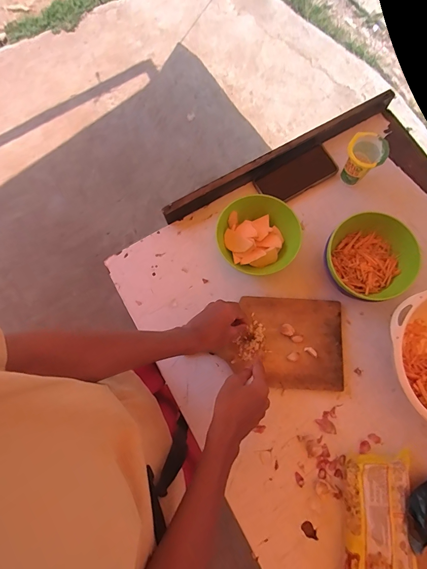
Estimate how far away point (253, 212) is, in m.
0.586
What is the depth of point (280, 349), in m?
0.596
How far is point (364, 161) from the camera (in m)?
0.610
